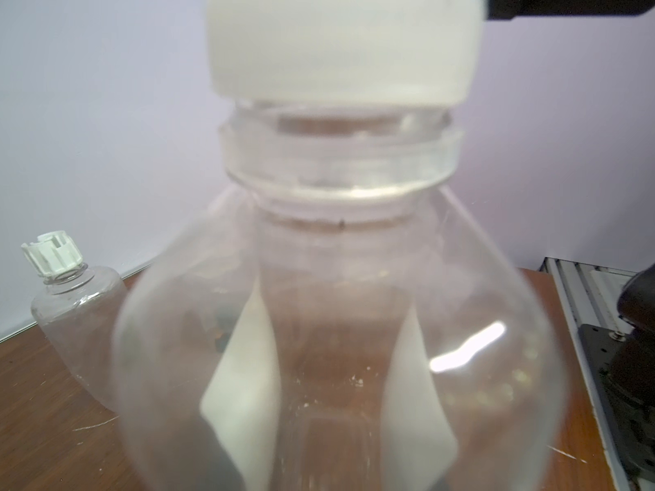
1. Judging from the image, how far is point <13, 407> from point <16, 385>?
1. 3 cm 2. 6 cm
1. 3 cm
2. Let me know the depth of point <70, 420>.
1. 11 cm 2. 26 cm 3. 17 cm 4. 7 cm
2. 26 cm
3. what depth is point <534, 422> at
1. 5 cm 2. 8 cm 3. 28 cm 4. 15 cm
3. 28 cm
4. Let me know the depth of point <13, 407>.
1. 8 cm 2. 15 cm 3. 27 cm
3. 27 cm
